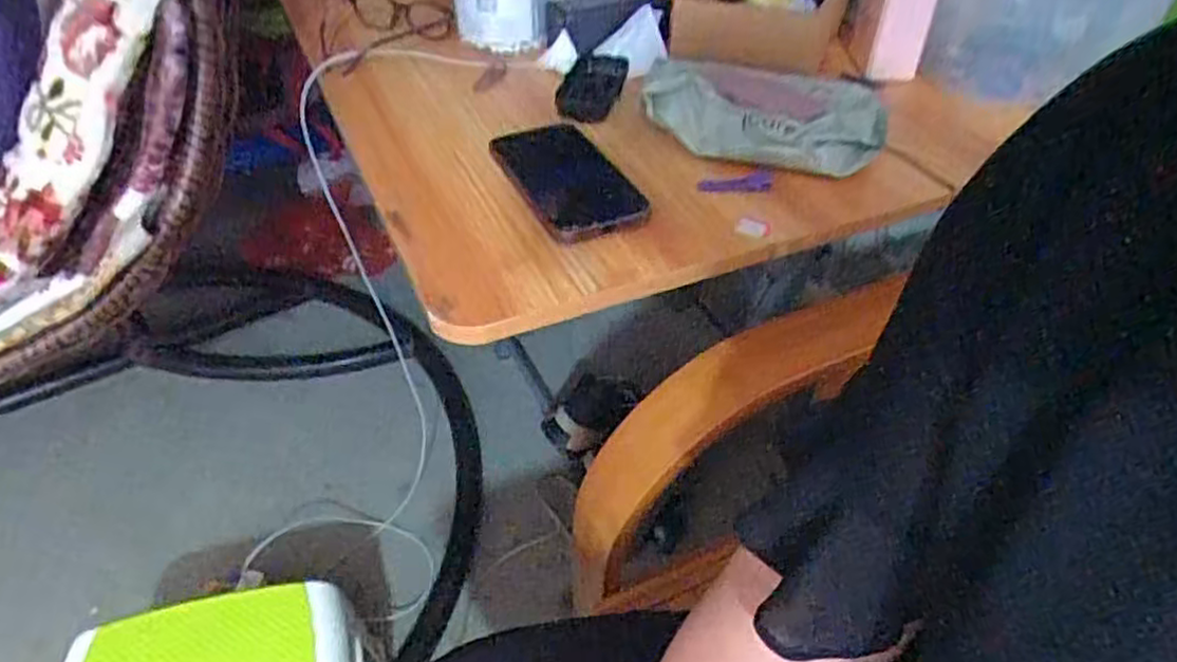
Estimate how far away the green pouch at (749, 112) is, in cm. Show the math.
Edges: (640, 95), (887, 135)
Real size parallel to the image plane ~ 21.6 cm
Size in the image = sqrt((887 - 640)**2 + (135 - 95)**2) = 250 px
Focal length ~ 750 px
Depth = focal length * real size / size in the image = 750 * 21.6 / 250 = 64.8 cm
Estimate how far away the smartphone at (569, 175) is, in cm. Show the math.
Edges: (489, 143), (649, 213)
Real size parallel to the image plane ~ 14.1 cm
Size in the image = sqrt((649 - 489)**2 + (213 - 143)**2) = 175 px
Depth = focal length * real size / size in the image = 750 * 14.1 / 175 = 60.4 cm
